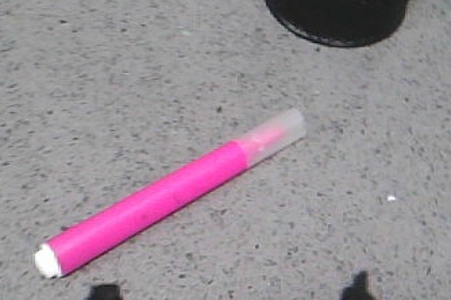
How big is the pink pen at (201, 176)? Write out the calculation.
Physical span ≈ 13.6 cm
Endpoints: (37, 268), (303, 120)
Apparent span = √((303 − 37)² + (268 − 120)²) = 304 px
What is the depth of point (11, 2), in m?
0.348
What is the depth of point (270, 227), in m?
0.292
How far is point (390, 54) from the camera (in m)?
0.355
